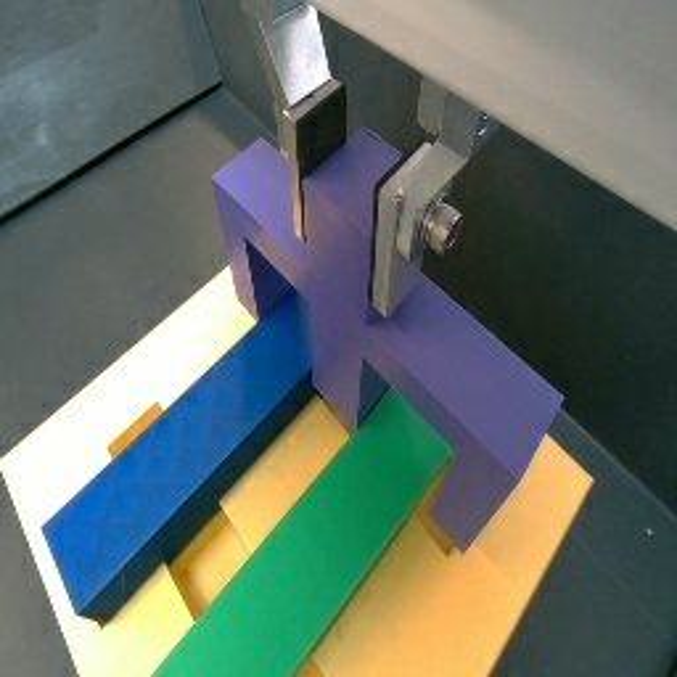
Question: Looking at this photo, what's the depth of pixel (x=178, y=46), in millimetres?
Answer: Pixel (x=178, y=46) sits about 448 millimetres away.

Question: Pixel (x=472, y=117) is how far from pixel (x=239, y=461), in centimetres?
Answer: My estimate is 16.2 centimetres.

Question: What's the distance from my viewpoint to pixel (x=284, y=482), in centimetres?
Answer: 21.7 centimetres from the camera.

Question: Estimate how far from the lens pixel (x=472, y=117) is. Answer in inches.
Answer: Approximately 4.0 inches.

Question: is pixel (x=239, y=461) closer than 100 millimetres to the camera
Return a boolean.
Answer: false

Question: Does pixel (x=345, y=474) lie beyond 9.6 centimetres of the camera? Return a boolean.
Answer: true

